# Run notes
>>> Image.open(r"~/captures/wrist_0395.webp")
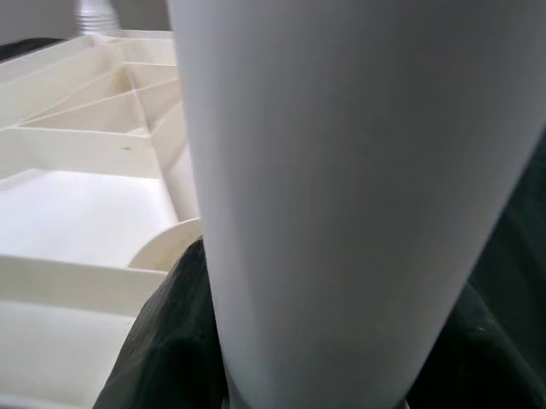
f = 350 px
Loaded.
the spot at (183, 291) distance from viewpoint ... 6 centimetres
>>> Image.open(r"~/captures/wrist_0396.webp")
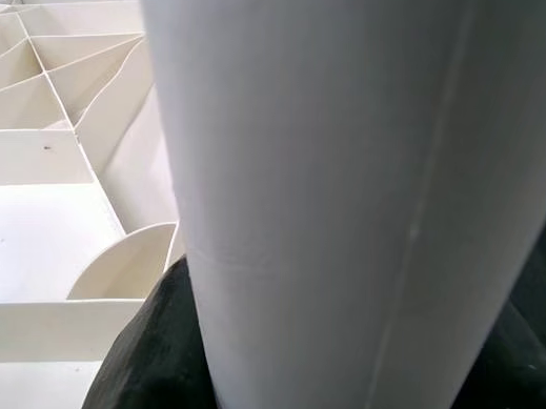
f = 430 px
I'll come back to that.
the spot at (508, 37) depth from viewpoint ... 4 centimetres
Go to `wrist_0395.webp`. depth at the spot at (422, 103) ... 4 centimetres
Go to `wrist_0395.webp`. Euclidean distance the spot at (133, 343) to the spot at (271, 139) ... 4 centimetres
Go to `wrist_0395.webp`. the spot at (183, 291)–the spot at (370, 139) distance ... 4 centimetres
